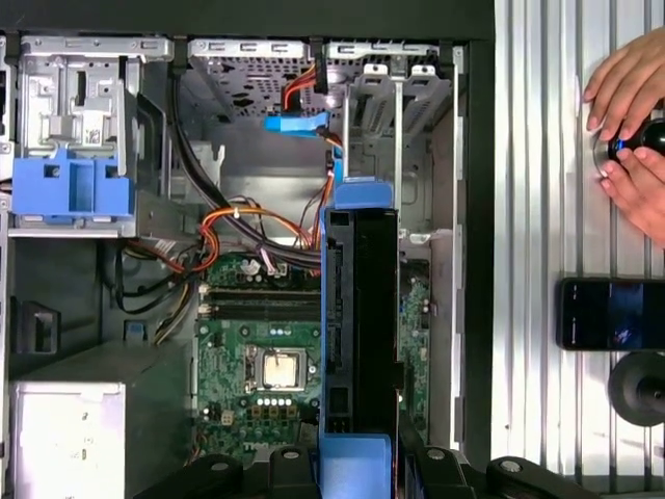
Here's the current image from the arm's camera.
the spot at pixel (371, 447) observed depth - 12.0 centimetres
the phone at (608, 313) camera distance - 44.4 centimetres
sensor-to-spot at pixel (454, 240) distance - 28.7 centimetres
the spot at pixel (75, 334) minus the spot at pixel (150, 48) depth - 10.5 centimetres
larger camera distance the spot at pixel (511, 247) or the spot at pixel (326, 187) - the spot at pixel (511, 247)
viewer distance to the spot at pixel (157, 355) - 37.7 centimetres
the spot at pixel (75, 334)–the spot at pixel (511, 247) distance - 46.0 centimetres
